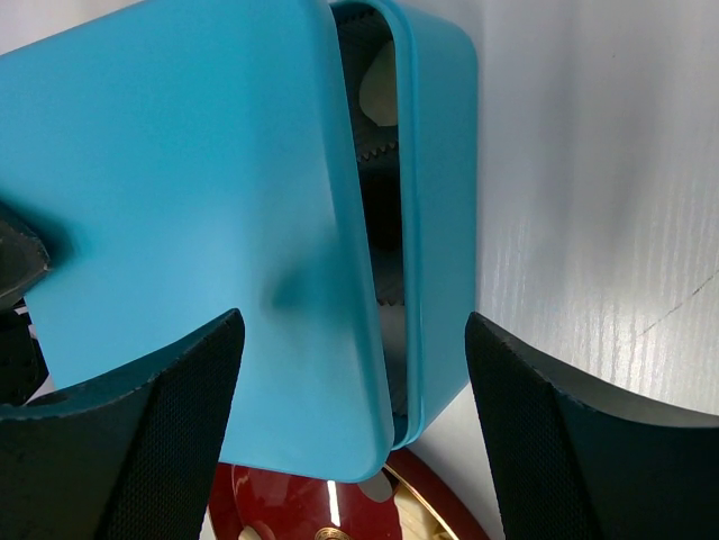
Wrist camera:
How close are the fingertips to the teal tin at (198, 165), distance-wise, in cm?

7.6cm away.

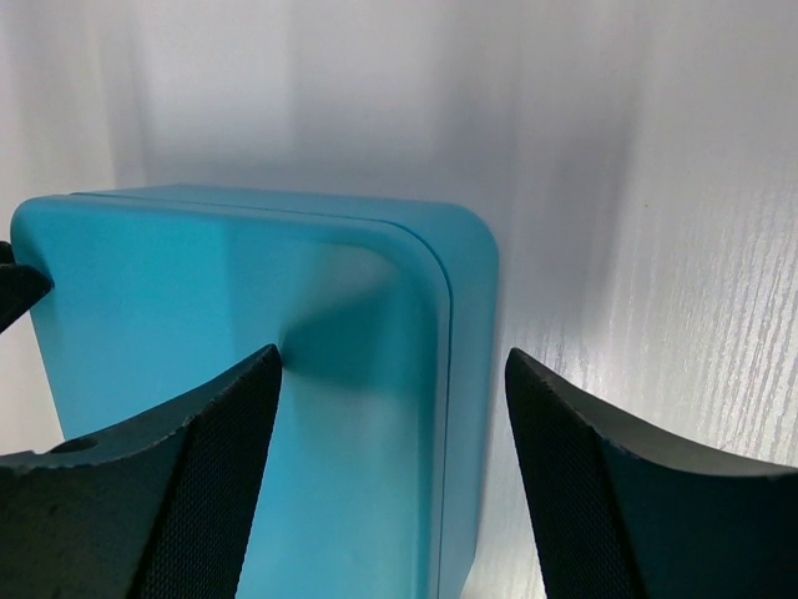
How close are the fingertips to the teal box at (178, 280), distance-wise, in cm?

7.7cm away.

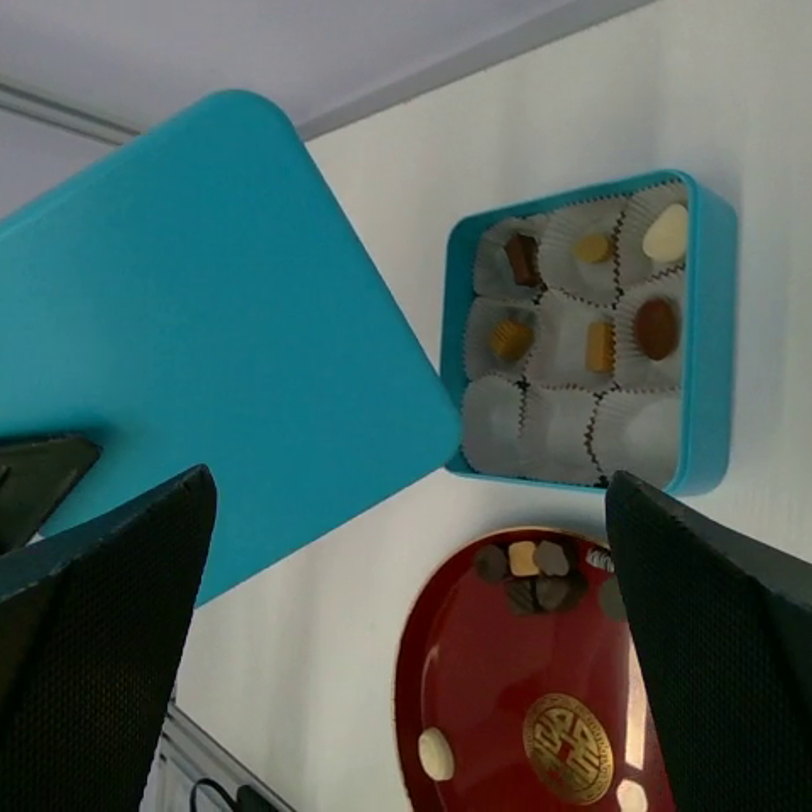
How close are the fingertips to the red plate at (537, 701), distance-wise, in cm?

37.7cm away.

